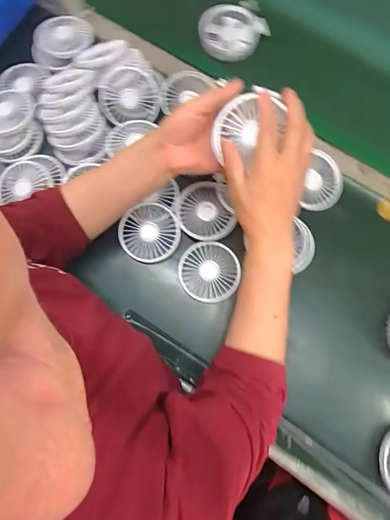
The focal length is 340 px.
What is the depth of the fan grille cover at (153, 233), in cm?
50.0
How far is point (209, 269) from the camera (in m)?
0.483
